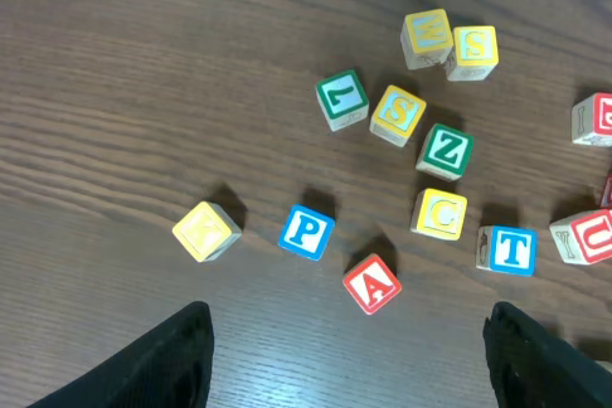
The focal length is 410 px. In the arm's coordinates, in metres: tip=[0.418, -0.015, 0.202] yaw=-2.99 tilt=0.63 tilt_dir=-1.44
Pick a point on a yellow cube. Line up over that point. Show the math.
Yellow cube: at (438, 218)
Spot straight below the gripper: (338, 276)
Offset right in the image ≈ 0.067 m
Offset up in the image ≈ 0.041 m
Image right, in the arm's axes = (cos(yaw), sin(yaw)) = (cos(-2.99), sin(-2.99)) = (-0.989, -0.151)
Image up, in the arm's axes = (-sin(yaw), cos(yaw)) = (0.151, -0.989)
Move = offset right × image right + offset up × image up = 0.067 × (-0.989, -0.151) + 0.041 × (0.151, -0.989) = (-0.060, -0.051) m
New position = tip + move = (0.418, -0.015) + (-0.060, -0.051) = (0.358, -0.066) m
Length of the move = √((-0.060)² + (-0.051)²) = 0.079 m
Lined up before the move (within 0.02 m)? 0.079 ≥ 0.02, so no
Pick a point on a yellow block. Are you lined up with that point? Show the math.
Yellow block: at (427, 24)
Spot straight below the gripper: (338, 276)
Offset right in the image ≈ 0.061 m
Offset up in the image ≈ 0.182 m
Image right, in the arm's axes = (cos(yaw), sin(yaw)) = (cos(-2.99), sin(-2.99)) = (-0.989, -0.151)
Image up, in the arm's axes = (-sin(yaw), cos(yaw)) = (0.151, -0.989)
Move = offset right × image right + offset up × image up = 0.061 × (-0.989, -0.151) + 0.182 × (0.151, -0.989) = (-0.033, -0.189) m
New position = tip + move = (0.418, -0.015) + (-0.033, -0.189) = (0.385, -0.204) m
Length of the move = √((-0.033)² + (-0.189)²) = 0.192 m
Lined up (within 0.02 m)? 0.192 ≥ 0.02, so no
